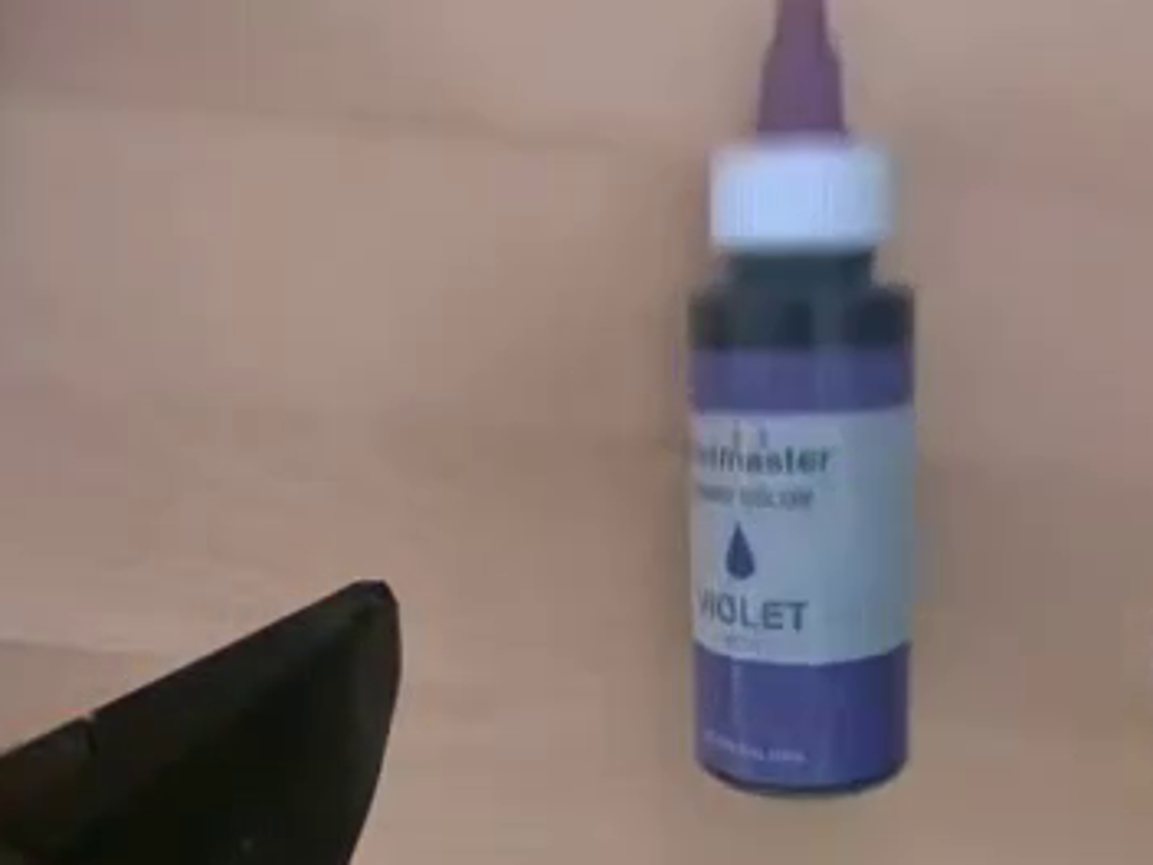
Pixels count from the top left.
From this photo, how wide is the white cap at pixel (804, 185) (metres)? 0.015 metres.
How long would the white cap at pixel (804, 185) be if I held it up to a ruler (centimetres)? 2.6 centimetres.
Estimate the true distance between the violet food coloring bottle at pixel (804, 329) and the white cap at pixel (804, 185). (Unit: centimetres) 2.0 centimetres.
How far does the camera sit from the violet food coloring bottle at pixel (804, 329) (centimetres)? 14.7 centimetres.
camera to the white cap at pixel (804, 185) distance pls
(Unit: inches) 5.8 inches.
